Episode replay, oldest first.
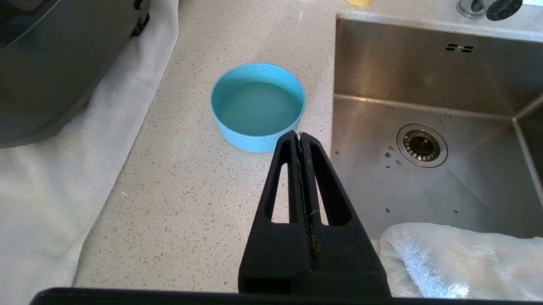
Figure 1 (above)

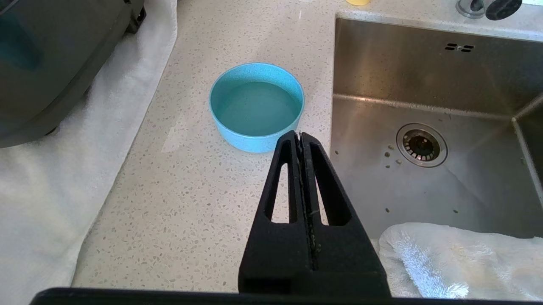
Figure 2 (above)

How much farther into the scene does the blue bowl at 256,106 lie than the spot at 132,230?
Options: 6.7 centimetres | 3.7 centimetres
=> 6.7 centimetres
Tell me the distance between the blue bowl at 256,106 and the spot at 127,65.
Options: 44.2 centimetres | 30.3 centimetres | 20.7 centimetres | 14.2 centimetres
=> 20.7 centimetres
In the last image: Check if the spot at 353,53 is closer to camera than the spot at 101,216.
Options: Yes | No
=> No
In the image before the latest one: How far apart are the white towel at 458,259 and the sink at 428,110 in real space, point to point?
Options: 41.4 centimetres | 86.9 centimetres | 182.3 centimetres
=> 41.4 centimetres
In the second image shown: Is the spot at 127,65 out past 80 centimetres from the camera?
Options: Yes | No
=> No
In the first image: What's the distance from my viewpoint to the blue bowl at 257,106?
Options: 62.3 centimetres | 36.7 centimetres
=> 36.7 centimetres
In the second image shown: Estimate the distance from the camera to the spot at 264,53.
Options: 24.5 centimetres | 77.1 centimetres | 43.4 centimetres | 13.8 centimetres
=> 43.4 centimetres
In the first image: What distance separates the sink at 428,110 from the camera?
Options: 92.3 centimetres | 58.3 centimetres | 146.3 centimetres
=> 58.3 centimetres
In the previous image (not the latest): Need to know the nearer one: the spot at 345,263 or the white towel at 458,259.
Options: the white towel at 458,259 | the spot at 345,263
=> the spot at 345,263
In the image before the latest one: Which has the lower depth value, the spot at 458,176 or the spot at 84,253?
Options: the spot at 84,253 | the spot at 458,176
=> the spot at 84,253
